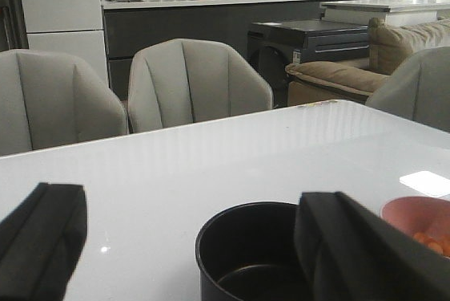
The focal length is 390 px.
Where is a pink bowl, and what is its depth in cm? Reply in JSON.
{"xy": [413, 213], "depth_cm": 53.2}
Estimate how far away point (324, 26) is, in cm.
225.2
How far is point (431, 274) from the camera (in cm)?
6.8
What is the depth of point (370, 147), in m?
0.833
